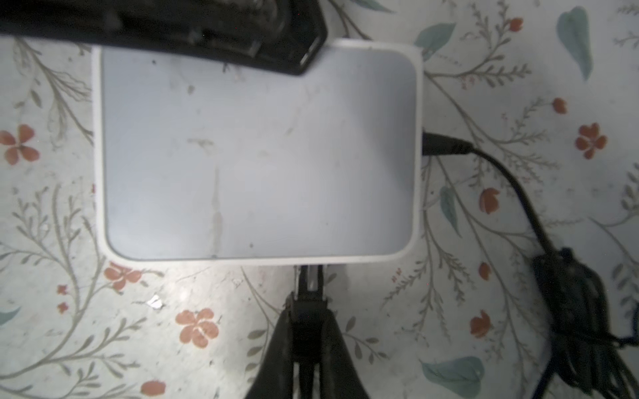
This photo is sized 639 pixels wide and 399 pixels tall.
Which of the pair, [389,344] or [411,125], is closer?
[411,125]

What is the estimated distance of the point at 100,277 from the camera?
8.9cm

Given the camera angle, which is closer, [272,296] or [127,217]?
[127,217]

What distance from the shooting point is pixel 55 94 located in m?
0.085

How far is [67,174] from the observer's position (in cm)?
8.6

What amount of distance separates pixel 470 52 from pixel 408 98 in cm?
5.0

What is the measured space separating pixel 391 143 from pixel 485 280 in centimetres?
8.2

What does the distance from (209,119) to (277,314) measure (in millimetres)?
78

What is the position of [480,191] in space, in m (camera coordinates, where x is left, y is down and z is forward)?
(-0.081, -0.002, 0.105)

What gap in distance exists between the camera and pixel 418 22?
0.099 meters

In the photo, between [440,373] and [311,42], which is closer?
[311,42]

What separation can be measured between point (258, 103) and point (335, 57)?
0.031m

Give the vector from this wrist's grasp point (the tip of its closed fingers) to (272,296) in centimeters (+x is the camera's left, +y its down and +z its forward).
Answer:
(1.4, -1.0, 0.2)

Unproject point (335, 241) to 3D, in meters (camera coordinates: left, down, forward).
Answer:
(-0.010, 0.016, 0.081)

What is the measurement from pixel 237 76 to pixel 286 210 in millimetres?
45

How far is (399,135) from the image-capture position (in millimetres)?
83

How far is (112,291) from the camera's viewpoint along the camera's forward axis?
0.294ft

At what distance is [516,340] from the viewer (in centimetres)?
11.0

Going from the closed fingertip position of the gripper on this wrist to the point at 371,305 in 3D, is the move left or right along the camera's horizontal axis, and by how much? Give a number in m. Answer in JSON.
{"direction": "right", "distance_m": 0.030}

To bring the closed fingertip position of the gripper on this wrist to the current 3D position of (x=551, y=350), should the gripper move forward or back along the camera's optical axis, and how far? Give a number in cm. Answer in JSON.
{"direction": "forward", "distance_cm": 1.8}

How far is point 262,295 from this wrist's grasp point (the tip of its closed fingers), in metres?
0.021

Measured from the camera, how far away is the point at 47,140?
8.5 centimetres

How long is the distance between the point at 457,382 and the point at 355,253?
88mm

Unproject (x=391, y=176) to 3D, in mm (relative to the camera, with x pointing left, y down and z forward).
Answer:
(-31, -6, 83)

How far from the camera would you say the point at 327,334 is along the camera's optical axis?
7.9cm
